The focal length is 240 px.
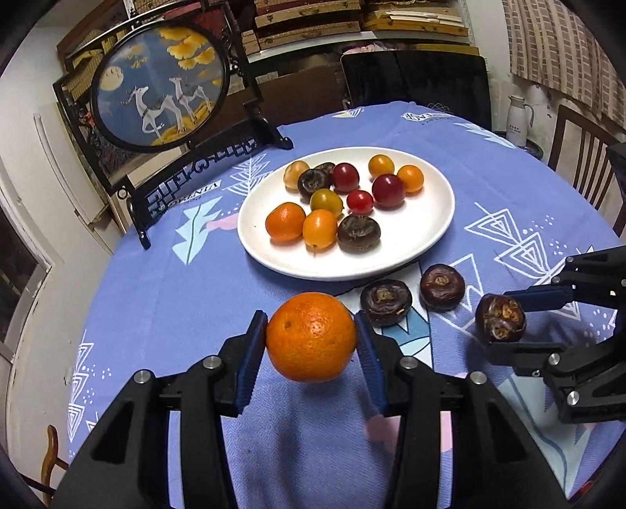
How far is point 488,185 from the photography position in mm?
260

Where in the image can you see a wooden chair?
(583,165)

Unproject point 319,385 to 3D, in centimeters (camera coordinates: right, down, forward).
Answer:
(0.8, 9.5, 16.1)

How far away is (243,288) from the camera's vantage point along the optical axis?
0.25 metres

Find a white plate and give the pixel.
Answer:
(427, 239)

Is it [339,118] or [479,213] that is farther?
[339,118]

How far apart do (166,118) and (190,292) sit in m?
0.36

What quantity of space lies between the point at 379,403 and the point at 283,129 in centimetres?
69.9

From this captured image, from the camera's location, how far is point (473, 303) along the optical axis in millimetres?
169

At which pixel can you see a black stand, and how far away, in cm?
[160, 86], 31.5 cm

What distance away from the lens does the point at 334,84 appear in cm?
98.9

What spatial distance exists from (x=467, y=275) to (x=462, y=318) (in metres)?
0.05

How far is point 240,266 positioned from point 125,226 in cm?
135.3

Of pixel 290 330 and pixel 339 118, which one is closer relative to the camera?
pixel 290 330

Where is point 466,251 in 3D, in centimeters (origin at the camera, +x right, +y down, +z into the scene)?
(15.8, -0.5, 20.5)

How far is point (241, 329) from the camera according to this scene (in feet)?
0.70

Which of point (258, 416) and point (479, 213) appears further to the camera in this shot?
point (479, 213)

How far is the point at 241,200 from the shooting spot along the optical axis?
0.39m

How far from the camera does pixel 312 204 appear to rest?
26.1 cm

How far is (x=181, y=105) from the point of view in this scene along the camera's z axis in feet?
1.20
